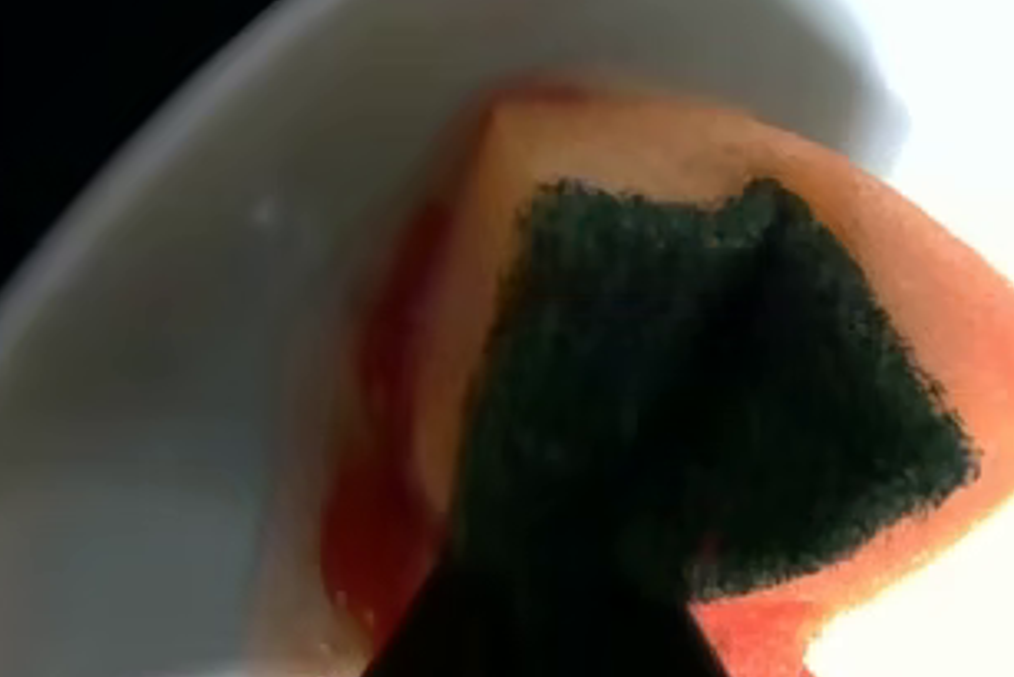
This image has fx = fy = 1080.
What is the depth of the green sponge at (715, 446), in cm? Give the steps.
Physical size ~ 3.3 cm
Edge pixels: (715, 206), (715, 596)
Size in pixels = 596 - 206 = 390 px
Distance from the camera = focal length * physical size / size in pixels = 1080 * 3.3 / 390 = 9.1 cm
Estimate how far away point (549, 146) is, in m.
0.094
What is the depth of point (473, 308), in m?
0.091
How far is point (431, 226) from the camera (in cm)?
9.6
